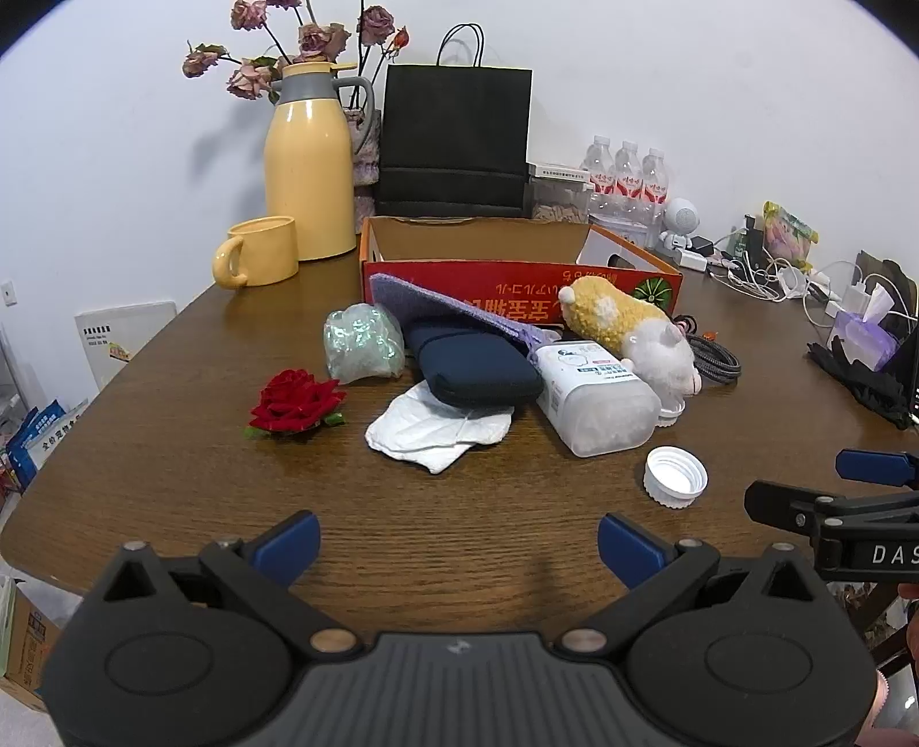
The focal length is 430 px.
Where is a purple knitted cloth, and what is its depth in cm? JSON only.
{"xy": [452, 305], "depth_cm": 29.4}
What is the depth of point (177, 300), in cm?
87.6
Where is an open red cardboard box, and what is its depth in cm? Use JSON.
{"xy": [517, 276], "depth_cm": 36.6}
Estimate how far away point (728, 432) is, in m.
0.296
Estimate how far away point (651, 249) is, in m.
0.808
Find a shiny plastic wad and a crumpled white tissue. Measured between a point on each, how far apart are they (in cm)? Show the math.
Shiny plastic wad: at (361, 344), depth: about 29.1 cm
Crumpled white tissue: at (436, 431), depth: about 26.0 cm
Difference across the image: about 8.0 cm
Depth difference = 29.1 - 26.0 = 3.1 cm
Straight-line distance = sqrt(difference across the image^2 + depth difference^2) = sqrt(8.0^2 + 3.1^2) = 8.6 cm
